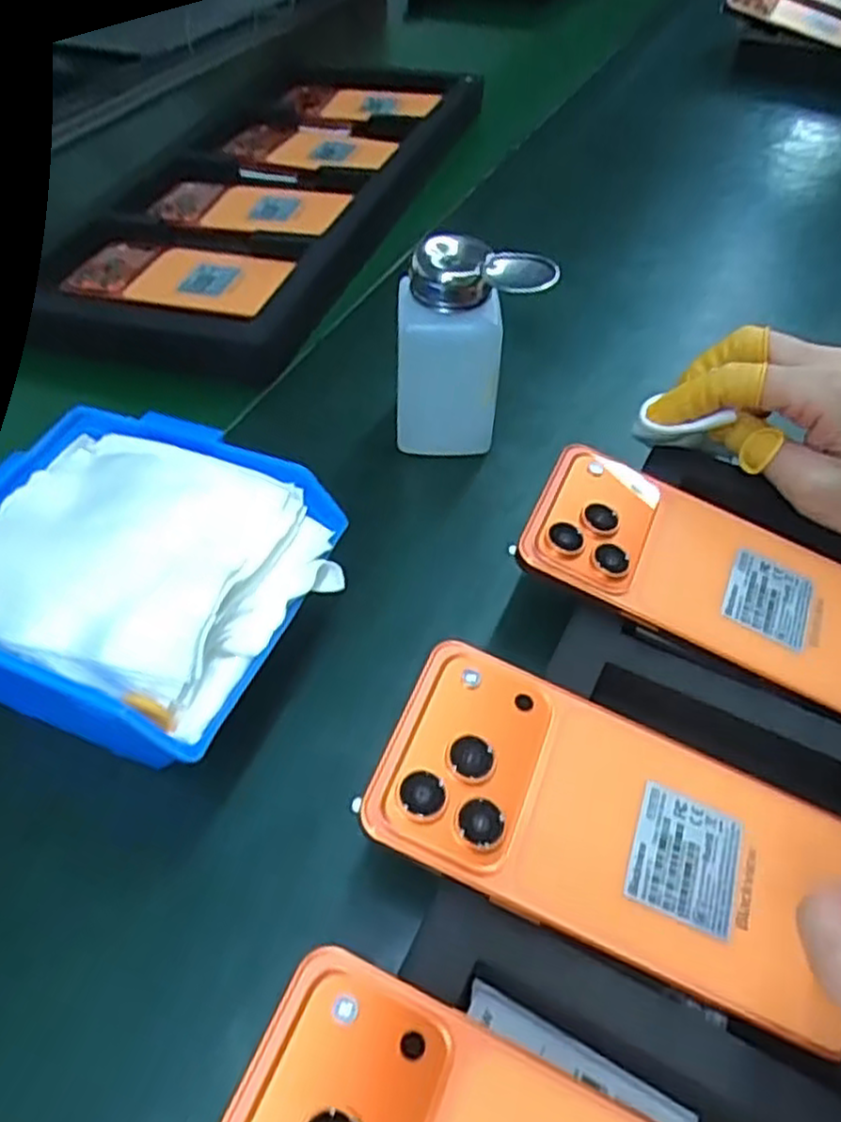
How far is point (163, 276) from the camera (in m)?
0.504
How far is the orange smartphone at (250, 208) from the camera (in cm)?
56.1
